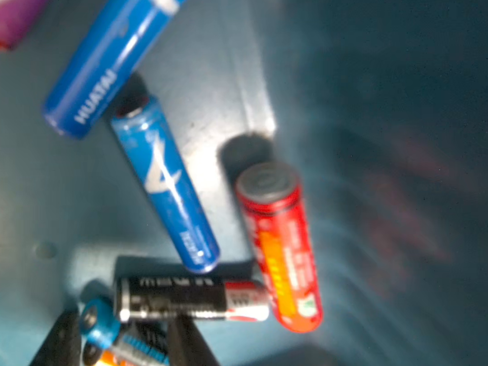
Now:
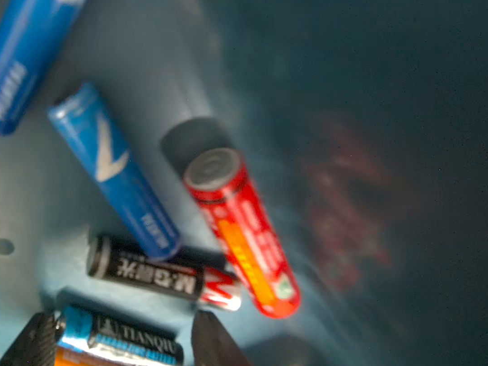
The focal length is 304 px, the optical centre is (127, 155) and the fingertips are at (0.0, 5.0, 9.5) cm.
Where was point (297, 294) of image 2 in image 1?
[319, 313]
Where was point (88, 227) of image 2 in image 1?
[128, 235]
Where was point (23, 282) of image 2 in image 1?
[55, 288]
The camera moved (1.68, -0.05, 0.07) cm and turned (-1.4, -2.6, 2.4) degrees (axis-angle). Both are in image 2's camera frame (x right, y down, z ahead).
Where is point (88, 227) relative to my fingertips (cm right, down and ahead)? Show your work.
In image 1: (128, 235)
Lens distortion: small
With the camera's turn undone = (128, 235) rotated by (1.4, 2.6, -2.4) degrees = (145, 227)
Shift in x = 145 − 88 = 57 px
Pixels from centre = 145 − 127 = 18 px
Depth = (focal length × move right − pixels from centre × move ahead) / shift = (304 × 1.68 − 18 × 0.07) / 57 = (510.72 − 1.26) / 57 = 509.46 / 57 = 8.9 cm
Right of the camera = (x − centre x) × depth / focal length = (88 − 127) × 8.9 / 304 = -1.1 cm
Down from the camera = (y − centre y) × depth / focal length = (227 − 155) × 8.9 / 304 = 2.1 cm
Offset = (right, down, depth) − fingertips = (-1.1, 2.1, 8.9) − (0.0, 5.0, 9.5) = (-1.1, -2.9, -0.6) cm
Between the fingers? no
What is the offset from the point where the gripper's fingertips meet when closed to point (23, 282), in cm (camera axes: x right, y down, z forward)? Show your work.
In image 1: (55, 288)
Lens distortion: small
With the camera's turn undone = (55, 288) rotated by (1.4, 2.6, -2.4) degrees = (75, 281)
Shift in x = 75 − 23 = 52 px
Pixels from centre = 75 − 127 = -52 px
Depth = (focal length × move right − pixels from centre × move ahead) / shift = (304 × 1.68 − (-52) × 0.07) / 52 = (510.72 − (-3.64)) / 52 = 514.36 / 52 = 9.9 cm
Right of the camera ≈ -3.4 cm
Down from the camera ≈ 3.9 cm
Offset = (right, down, depth) − fingertips = (-3.4, 3.9, 9.9) − (0.0, 5.0, 9.5) = (-3.4, -1.1, 0.4) cm
Between the fingers? maybe
